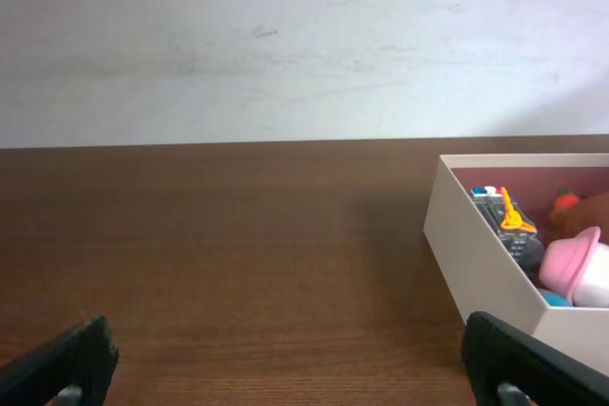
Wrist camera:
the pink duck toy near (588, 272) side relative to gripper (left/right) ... right
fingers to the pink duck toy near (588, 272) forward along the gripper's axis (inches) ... 5.2
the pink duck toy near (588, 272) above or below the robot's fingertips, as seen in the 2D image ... above
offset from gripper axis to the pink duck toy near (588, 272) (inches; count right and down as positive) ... 7.9, 3.1
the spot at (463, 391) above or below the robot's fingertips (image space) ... below
